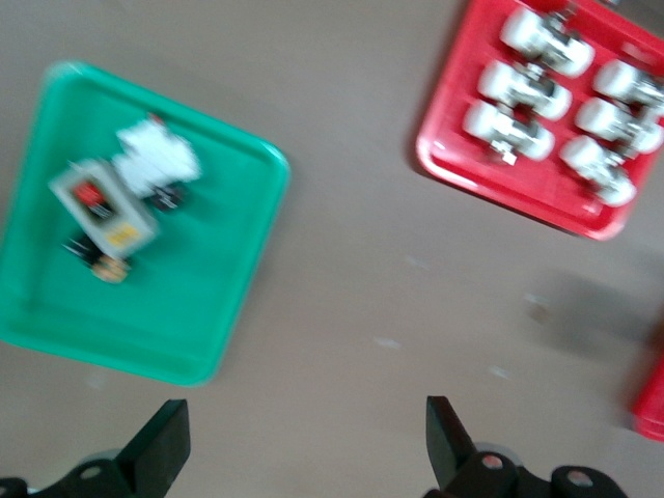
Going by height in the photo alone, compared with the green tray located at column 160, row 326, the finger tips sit lower.
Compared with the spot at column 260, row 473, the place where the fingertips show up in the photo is higher.
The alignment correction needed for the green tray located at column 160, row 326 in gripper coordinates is 22 centimeters left and 6 centimeters down.
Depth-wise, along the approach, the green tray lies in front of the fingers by 35 centimeters.
